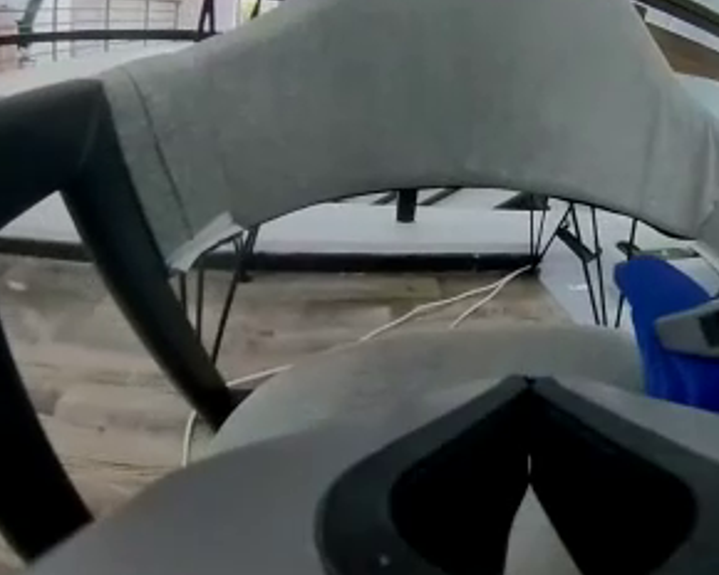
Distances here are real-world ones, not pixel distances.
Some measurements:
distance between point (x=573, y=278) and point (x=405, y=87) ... 98.1 cm
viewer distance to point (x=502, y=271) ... 112.2 cm
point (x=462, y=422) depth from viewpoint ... 8.7 cm
